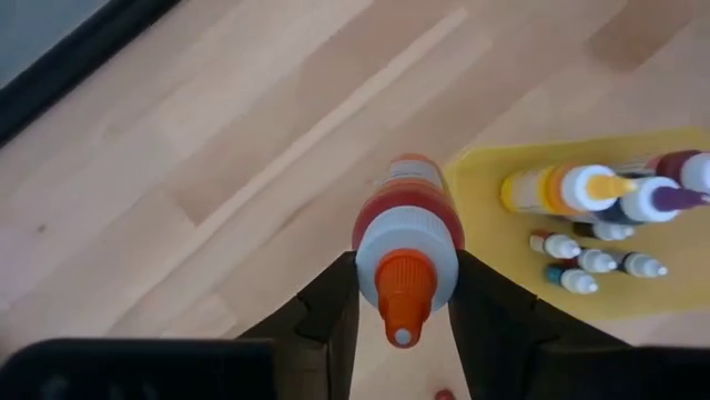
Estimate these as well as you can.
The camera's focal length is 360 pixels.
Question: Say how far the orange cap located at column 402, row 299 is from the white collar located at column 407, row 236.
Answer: 0.019m

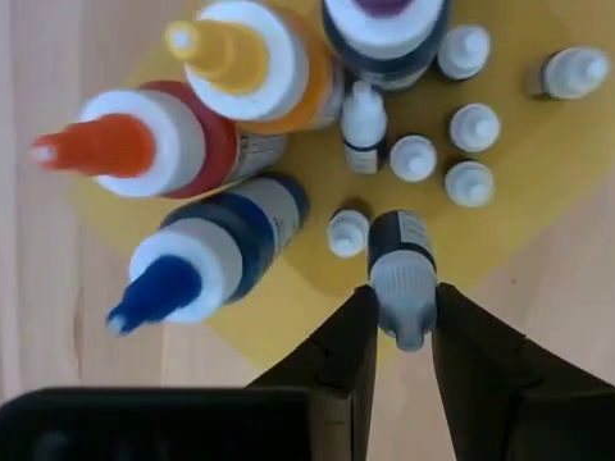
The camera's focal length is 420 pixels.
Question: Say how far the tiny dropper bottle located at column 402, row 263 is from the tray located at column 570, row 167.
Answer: 0.130m

